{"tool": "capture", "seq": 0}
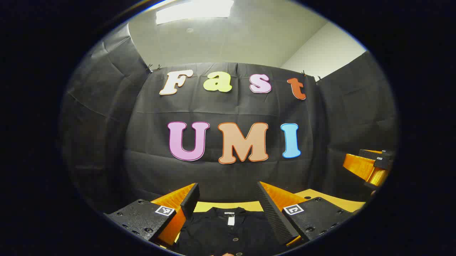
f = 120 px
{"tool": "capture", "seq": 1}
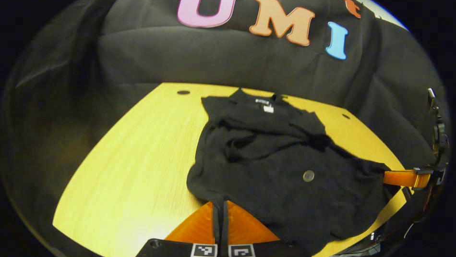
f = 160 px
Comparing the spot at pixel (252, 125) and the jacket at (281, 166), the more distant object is the spot at pixel (252, 125).
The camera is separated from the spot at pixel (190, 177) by 208 millimeters.
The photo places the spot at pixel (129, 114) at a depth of 368 millimeters.
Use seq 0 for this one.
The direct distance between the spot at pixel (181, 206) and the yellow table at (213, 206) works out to 667 millimeters.
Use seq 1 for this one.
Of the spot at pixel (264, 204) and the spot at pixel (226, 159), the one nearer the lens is the spot at pixel (264, 204).
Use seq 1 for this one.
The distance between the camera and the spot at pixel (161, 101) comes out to 478 millimeters.
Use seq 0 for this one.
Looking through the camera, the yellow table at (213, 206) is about 552 millimeters away.
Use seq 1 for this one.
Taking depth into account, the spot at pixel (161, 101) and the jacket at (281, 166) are 434 millimeters apart.
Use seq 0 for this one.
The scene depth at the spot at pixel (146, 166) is 610 millimeters.
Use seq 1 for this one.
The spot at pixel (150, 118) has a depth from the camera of 365 millimeters.
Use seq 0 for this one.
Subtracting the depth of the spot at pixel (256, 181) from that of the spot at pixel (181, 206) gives -572 millimeters.
